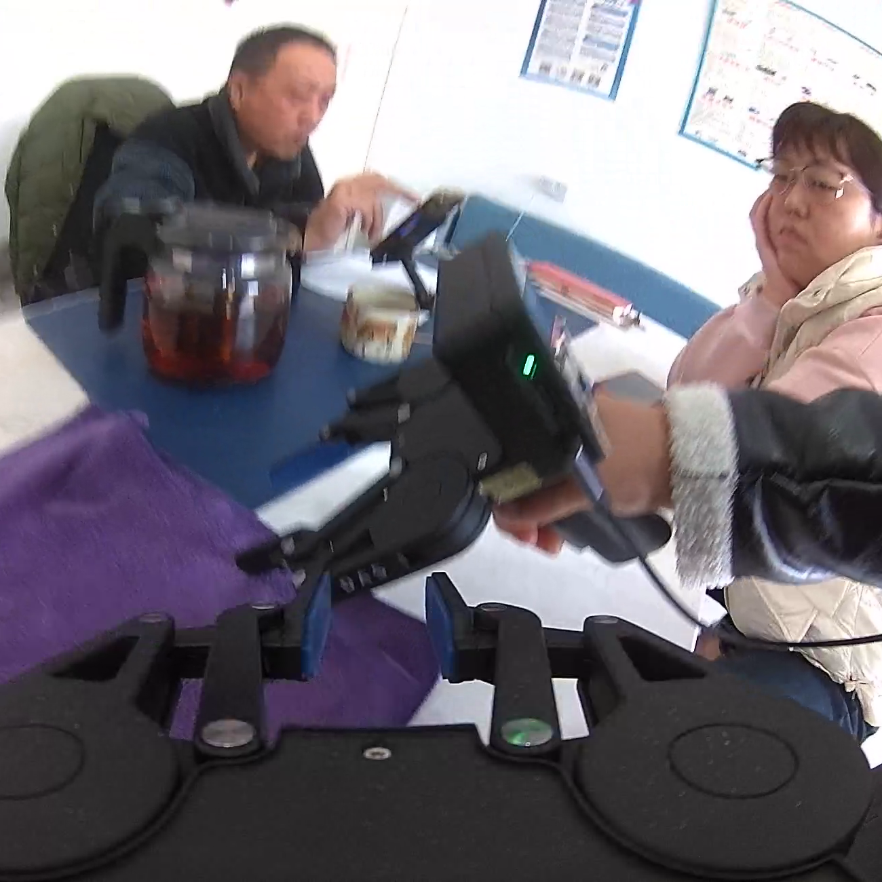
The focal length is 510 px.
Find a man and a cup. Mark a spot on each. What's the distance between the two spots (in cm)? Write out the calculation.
Man: pixel (236, 148), depth ≈ 71.0 cm
Cup: pixel (383, 317), depth ≈ 47.6 cm
Offset in the image plane ≈ 45.8 cm
Depth offset = 71.0 - 47.6 = 23.4 cm
Total distance = √(offset in the image plane² + depth offset²) = √(45.8² + 23.4²) = 51.4 cm
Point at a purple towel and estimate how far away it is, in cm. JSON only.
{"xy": [78, 534], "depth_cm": 24.3}
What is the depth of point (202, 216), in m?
0.34
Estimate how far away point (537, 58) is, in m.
2.01
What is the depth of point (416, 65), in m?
2.34
